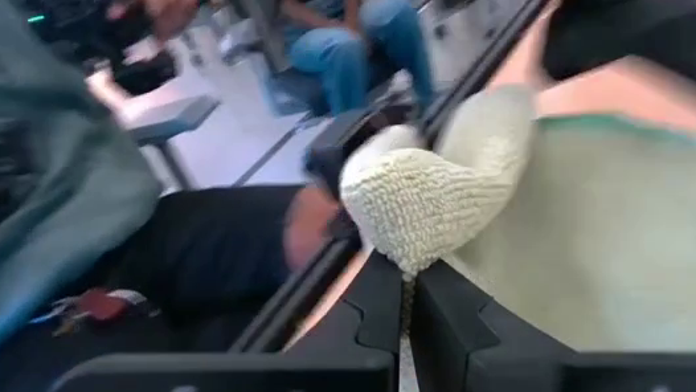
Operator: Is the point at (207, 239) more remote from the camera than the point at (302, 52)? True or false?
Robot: False
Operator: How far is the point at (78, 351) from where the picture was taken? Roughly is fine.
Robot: It's about 606 mm away.
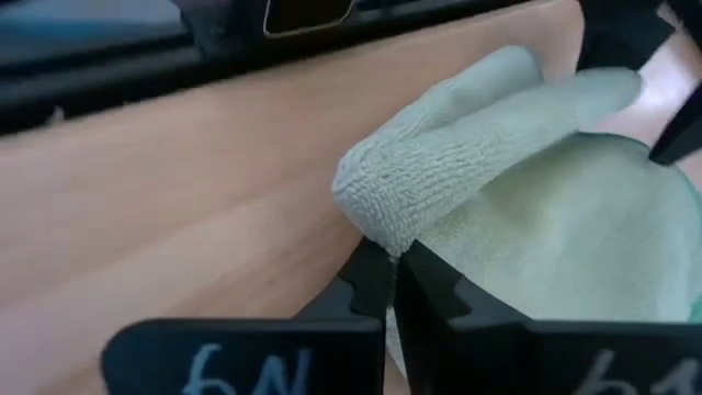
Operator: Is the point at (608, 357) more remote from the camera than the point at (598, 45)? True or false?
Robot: False
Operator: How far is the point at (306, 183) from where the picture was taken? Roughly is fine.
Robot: It's about 142 mm away.
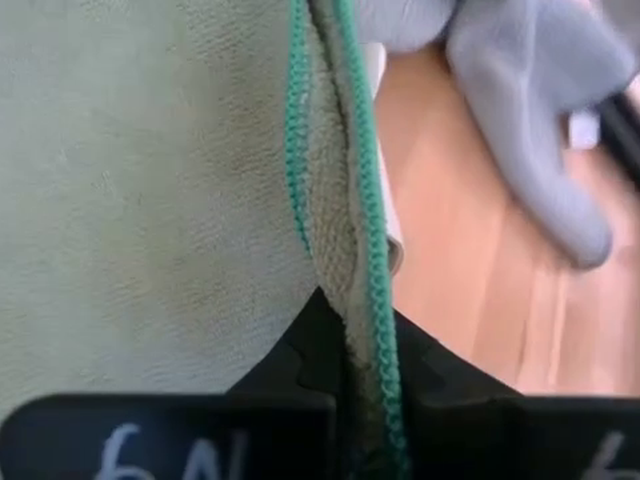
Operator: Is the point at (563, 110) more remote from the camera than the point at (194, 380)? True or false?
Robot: True
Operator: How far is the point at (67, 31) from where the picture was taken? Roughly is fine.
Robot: It's about 164 mm away.
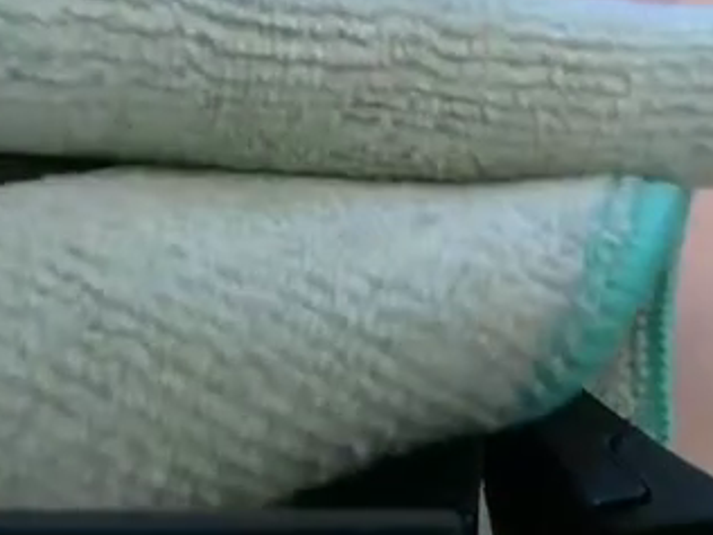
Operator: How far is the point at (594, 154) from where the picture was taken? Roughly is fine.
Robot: It's about 76 mm away.
